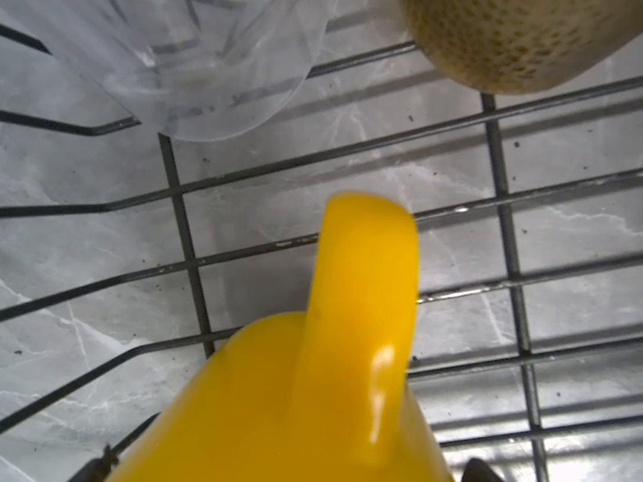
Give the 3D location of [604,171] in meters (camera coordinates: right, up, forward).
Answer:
(0.104, 0.023, 0.155)

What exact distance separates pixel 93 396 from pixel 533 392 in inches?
7.33

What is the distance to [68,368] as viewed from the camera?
0.16m

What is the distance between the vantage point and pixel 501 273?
158mm

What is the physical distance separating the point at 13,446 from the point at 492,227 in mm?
229

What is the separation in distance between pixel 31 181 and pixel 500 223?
0.19 m

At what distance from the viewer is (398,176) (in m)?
0.16

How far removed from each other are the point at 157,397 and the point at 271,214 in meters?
0.09

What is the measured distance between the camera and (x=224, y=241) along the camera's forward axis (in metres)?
0.16

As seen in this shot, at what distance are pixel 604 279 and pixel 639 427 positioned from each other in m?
0.06

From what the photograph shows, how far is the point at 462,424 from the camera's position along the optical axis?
6.39 inches

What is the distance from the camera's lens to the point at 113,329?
6.36 inches

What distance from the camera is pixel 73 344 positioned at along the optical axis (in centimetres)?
16.2

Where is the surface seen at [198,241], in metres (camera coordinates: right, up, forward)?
(-0.052, -0.001, 0.159)

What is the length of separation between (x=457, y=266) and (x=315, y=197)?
0.06 m

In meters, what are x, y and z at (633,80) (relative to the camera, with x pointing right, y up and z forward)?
(0.111, 0.053, 0.153)

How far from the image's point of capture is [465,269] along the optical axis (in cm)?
15.7

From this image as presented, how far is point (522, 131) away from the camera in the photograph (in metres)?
0.15
